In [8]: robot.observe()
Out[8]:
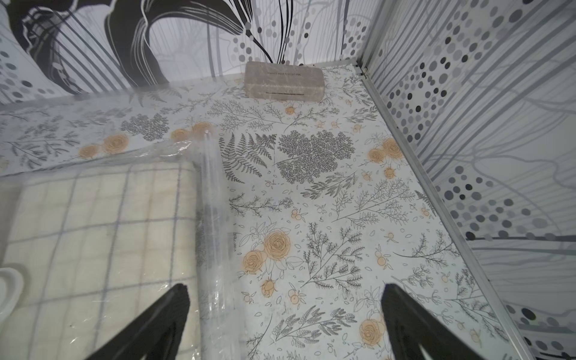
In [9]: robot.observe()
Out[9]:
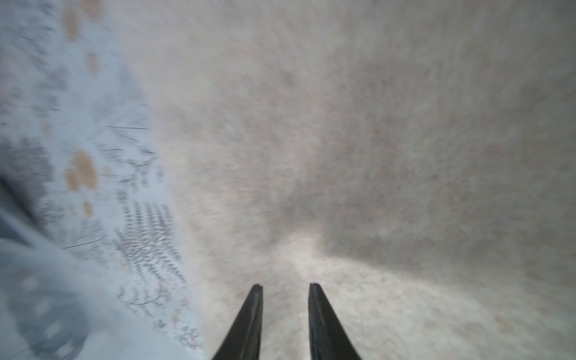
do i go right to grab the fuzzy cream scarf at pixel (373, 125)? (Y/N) Y
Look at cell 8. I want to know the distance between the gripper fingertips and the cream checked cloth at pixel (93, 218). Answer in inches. around 11.0 in
